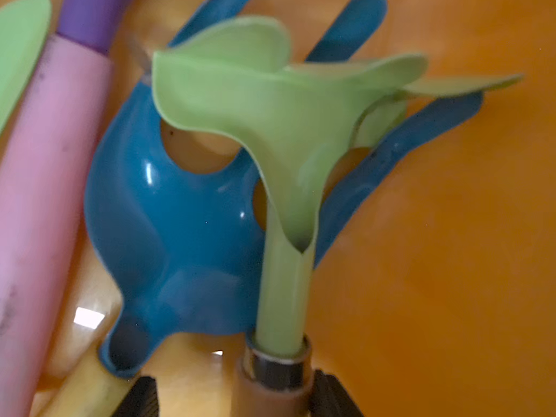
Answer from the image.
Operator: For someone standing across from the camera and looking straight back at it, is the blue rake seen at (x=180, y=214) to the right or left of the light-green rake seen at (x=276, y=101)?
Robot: right
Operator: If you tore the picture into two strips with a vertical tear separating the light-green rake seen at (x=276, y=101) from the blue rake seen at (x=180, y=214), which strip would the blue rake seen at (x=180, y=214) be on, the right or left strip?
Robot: left
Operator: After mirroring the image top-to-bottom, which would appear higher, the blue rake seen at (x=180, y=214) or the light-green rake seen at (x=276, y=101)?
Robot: the blue rake
